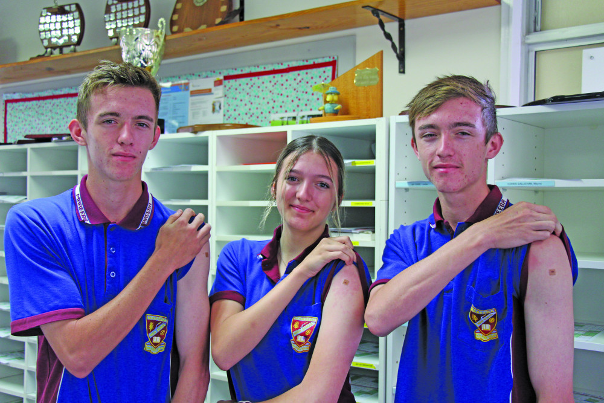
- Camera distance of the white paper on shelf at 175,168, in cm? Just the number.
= 275.9
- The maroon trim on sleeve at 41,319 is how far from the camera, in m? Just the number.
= 1.483
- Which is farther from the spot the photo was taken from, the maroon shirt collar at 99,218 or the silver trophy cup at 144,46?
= silver trophy cup
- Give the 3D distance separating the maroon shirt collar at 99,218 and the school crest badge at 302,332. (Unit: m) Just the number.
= 0.475
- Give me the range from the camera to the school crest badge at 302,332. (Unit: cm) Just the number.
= 159.7
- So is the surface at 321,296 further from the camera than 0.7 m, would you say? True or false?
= True
